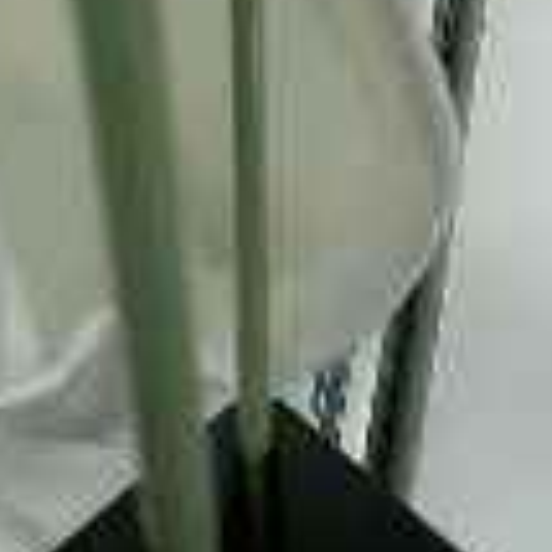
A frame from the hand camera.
What distance is the spot at (549,544) from the camera at? Tell me briefly.
Estimated at 33.4 centimeters.
What distance is the spot at (472,291) from the camera at? Tell me briefly.
Estimated at 33.7 centimeters.
What distance is the spot at (539,265) from the camera at? Tell me briefly.
Estimated at 34.7 centimeters.
What distance is the spot at (549,100) from the camera at? Tell me briefly.
Estimated at 35.6 centimeters.
